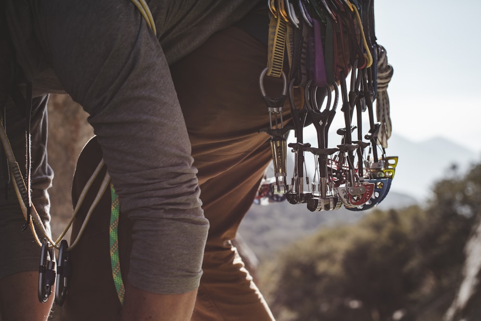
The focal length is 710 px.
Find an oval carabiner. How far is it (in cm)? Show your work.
Position in the image: (62, 274)
Edges: (60, 305), (64, 239)
Span in the image = √((64 - 60)² + (305 - 239)²) = 66 px
Real span ≈ 10.0 cm
Distance from the camera = focal length × real span / span in the image = 710 × 10.0 / 66 = 107.6 cm
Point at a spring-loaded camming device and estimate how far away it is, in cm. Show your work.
Position in the image: (277, 133)
Edges: (266, 68), (282, 193)
Span in the image = √((282 - 266)² + (193 - 68)²) = 126 px
Real span ≈ 18.8 cm
Distance from the camera = focal length × real span / span in the image = 710 × 18.8 / 126 = 105.9 cm
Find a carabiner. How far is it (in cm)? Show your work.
Position in the image: (46, 272)
Edges: (44, 301), (46, 238)
Span in the image = √((46 - 44)² + (301 - 238)²) = 63 px
Real span ≈ 9.6 cm
Distance from the camera = focal length × real span / span in the image = 710 × 9.6 / 63 = 108.2 cm
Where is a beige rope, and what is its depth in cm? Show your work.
Position in the image: (383, 96)
Edges: (381, 45), (384, 147)
Span in the image = √((384 - 381)² + (147 - 45)²) = 102 px
Real span ≈ 18.4 cm
Distance from the camera = focal length × real span / span in the image = 710 × 18.4 / 102 = 128.1 cm
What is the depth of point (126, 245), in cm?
103.6
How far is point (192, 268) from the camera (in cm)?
92.6
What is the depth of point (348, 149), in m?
1.060
